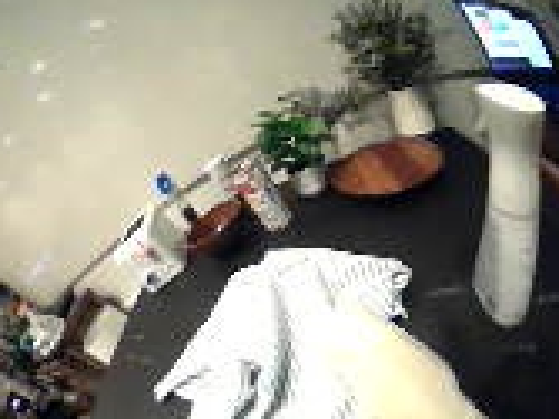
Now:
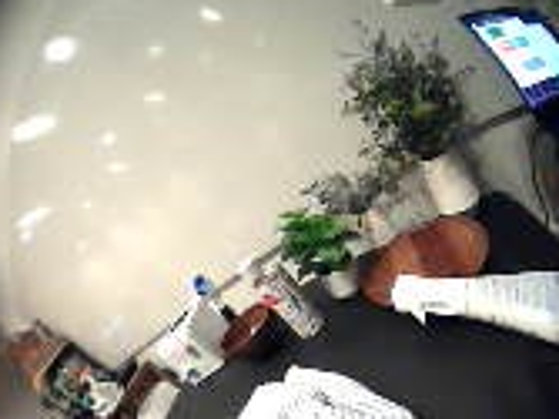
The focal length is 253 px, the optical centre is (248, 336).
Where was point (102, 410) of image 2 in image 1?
[43, 347]
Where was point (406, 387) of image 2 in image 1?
[385, 248]
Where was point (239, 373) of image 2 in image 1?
[209, 267]
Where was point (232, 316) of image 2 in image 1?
[195, 217]
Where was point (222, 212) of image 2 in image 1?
[186, 116]
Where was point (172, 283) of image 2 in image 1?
[120, 194]
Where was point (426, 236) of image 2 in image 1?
[387, 150]
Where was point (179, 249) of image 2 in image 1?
[132, 156]
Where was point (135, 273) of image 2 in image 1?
[78, 186]
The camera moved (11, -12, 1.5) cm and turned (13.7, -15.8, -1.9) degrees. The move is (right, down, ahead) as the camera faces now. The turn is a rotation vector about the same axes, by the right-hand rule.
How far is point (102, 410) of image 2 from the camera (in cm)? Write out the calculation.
Same point in image 1: (43, 347)
Lens distortion: too large to triangulate
Estimated depth: about 149.2 cm
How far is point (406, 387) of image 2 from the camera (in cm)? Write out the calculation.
Same point in image 1: (385, 248)
Lens distortion: too large to triangulate
Estimated depth: about 32.6 cm
